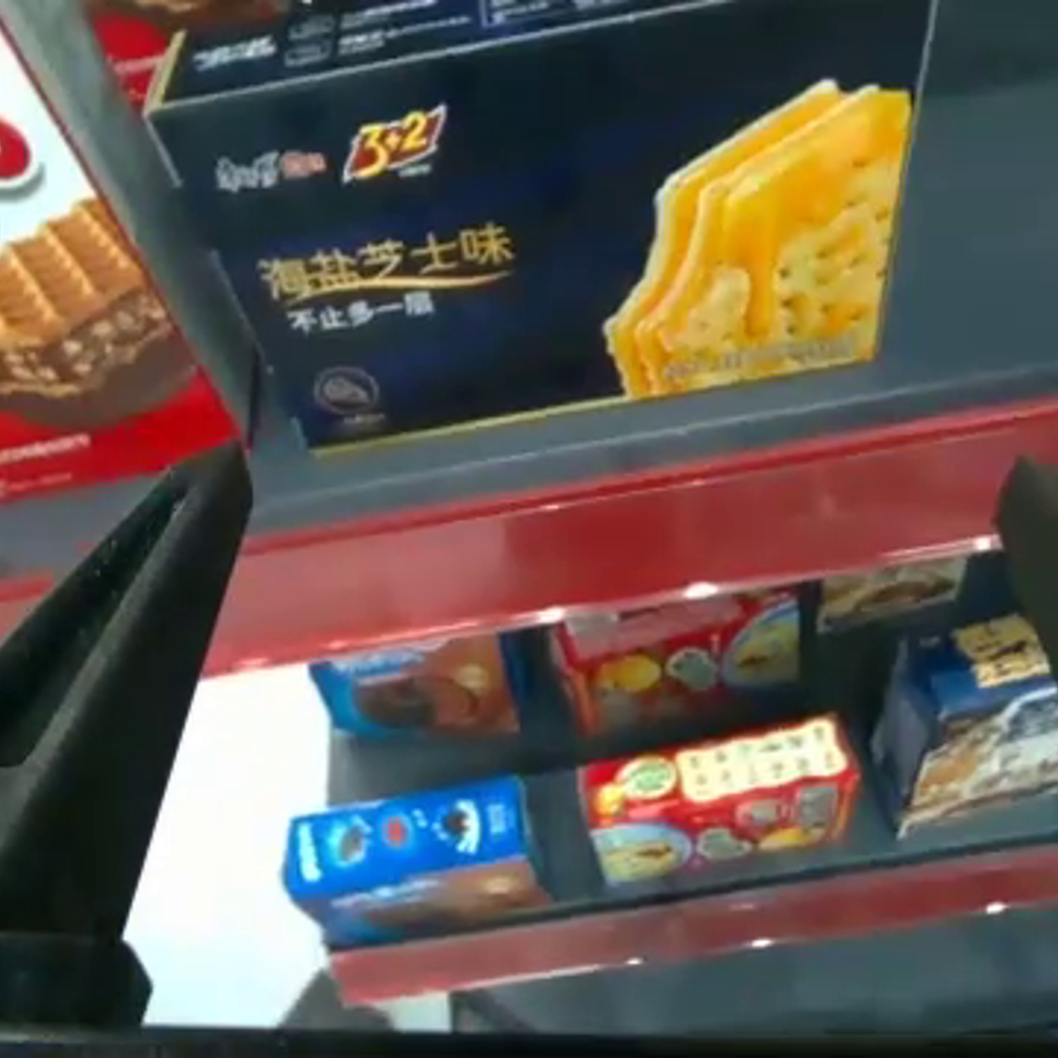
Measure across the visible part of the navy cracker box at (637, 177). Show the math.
Physical size ≈ 12.6 cm
Opposite edges: (213, 240), (908, 138)
Size in the image = sqrt((908 - 213)^2 + (240 - 138)^2) = 702 px
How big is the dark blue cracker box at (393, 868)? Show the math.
Physical size ≈ 11.7 cm
Opposite edges: (286, 888), (526, 844)
Size in the image = sqrt((526 - 286)^2 + (888 - 844)^2) = 244 px
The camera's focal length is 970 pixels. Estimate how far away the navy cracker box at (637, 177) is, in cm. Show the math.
Distance = focal length * physical size / size in the image = 970 * 12.6 / 702 = 17.4 cm
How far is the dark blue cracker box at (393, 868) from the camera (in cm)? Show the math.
Distance = focal length * physical size / size in the image = 970 * 11.7 / 244 = 46.5 cm
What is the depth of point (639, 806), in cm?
44.9
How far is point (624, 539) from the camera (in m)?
0.212
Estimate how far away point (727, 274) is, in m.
0.188
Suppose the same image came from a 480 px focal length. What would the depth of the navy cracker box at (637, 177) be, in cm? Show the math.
Distance = focal length * physical size / size in the image = 480 * 12.6 / 702 = 8.6 cm
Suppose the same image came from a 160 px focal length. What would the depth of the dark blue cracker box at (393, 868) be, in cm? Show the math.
Distance = focal length * physical size / size in the image = 160 * 11.7 / 244 = 7.7 cm
